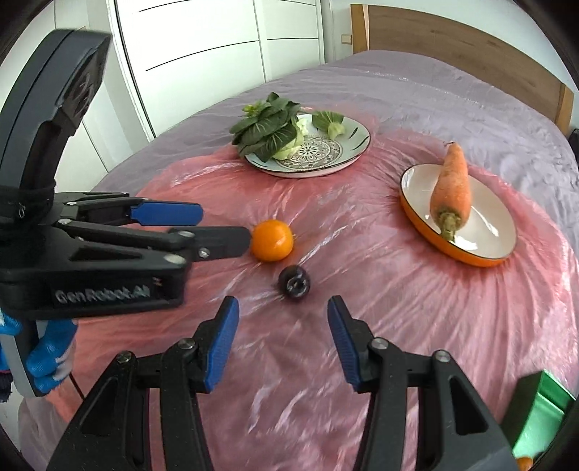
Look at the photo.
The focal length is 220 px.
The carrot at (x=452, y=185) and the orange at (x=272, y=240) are 0.191 meters apart.
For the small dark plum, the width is 0.025 meters.
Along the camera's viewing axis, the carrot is 0.173 meters out.
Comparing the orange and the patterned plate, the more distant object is the patterned plate.
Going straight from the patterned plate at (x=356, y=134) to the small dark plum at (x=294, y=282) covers 0.270 meters.
